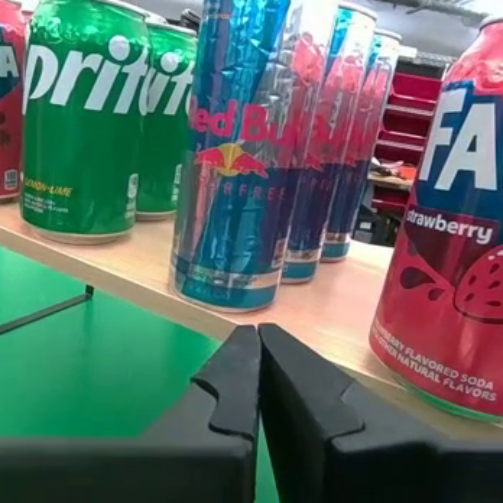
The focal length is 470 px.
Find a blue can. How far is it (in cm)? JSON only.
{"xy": [262, 41], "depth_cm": 17.0}
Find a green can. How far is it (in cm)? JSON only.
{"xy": [164, 149], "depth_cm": 30.8}
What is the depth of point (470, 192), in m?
0.139
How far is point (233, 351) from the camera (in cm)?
8.7
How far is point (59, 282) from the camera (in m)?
0.569
